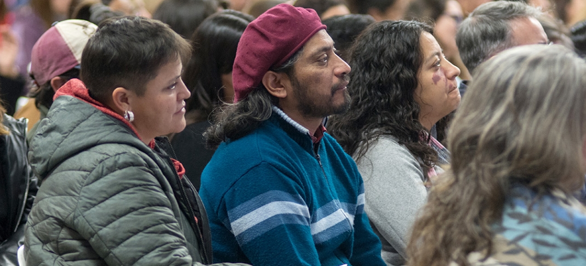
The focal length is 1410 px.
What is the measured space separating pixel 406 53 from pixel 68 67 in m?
1.44

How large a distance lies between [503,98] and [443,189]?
0.32 metres

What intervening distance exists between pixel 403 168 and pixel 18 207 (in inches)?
56.1

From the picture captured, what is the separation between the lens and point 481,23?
6.58 metres

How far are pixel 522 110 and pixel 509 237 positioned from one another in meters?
0.26

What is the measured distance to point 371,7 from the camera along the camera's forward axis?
11535 millimetres

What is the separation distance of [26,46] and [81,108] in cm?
806

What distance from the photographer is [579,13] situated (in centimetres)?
1255

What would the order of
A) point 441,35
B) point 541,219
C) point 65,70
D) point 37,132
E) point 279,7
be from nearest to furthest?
point 541,219 < point 37,132 < point 279,7 < point 65,70 < point 441,35

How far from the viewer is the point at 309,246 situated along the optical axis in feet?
13.8

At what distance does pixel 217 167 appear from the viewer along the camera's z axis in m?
4.41

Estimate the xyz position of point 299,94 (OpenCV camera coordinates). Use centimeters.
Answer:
(2, -13, 463)

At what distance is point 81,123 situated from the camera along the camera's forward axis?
3.62m

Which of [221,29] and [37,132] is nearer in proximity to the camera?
[37,132]

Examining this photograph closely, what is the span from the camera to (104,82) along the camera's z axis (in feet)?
12.7

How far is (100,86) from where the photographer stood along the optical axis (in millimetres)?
3868

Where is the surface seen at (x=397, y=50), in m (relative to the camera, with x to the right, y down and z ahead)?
(0.39, -0.31, 5.33)

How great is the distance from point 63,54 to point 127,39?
205 cm

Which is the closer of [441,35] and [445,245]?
[445,245]

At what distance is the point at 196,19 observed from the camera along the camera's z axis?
802 cm

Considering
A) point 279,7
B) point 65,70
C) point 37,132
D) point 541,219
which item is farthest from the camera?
point 65,70

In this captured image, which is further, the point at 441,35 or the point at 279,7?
the point at 441,35

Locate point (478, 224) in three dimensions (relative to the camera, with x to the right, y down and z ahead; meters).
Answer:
(0.37, 0.18, 2.84)
